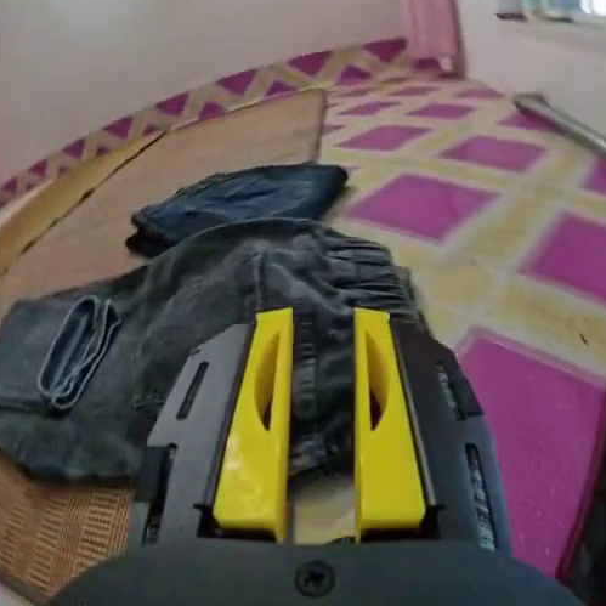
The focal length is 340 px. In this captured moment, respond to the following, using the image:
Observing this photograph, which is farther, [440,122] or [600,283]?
[440,122]

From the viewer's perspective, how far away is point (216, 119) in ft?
5.04

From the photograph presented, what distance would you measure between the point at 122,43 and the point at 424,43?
1610 mm

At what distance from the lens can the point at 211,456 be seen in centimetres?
7.0

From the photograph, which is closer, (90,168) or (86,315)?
(86,315)

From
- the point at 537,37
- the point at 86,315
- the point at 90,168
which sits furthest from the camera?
the point at 90,168

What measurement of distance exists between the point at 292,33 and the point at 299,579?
2.01 meters

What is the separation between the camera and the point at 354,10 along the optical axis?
4.474ft

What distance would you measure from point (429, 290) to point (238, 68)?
1.81 metres

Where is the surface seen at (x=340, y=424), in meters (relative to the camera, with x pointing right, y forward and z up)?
(0.027, 0.245, -0.090)

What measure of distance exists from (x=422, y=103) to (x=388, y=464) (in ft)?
3.97

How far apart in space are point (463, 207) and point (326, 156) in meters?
0.40

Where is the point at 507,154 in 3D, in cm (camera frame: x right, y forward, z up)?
(41.2, 58.7, 30.7)

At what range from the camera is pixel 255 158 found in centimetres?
86.3

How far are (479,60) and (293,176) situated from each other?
45.69 inches

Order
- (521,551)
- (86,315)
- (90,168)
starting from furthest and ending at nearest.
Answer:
(90,168) → (86,315) → (521,551)

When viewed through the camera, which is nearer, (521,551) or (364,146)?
(521,551)

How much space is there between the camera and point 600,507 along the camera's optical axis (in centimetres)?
15.4

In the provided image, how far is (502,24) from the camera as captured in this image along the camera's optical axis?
2.602ft

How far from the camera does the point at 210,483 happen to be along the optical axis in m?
0.06

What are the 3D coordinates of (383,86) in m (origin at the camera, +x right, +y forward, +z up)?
(0.339, 1.315, 0.955)

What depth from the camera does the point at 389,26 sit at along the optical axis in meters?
1.40

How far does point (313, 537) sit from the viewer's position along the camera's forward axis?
210mm
